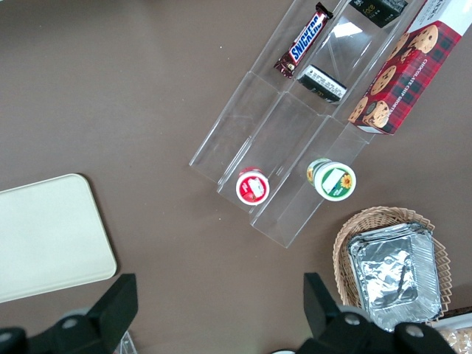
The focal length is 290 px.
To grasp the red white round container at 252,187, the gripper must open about 4.7 centimeters.
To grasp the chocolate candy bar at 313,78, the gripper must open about 3.4 centimeters.
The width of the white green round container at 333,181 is 5.1 centimeters.
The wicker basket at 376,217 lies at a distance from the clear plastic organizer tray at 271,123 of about 29.7 centimeters.
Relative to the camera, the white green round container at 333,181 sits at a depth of 39.5 centimeters.
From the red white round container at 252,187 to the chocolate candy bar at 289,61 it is 23.2 centimeters.
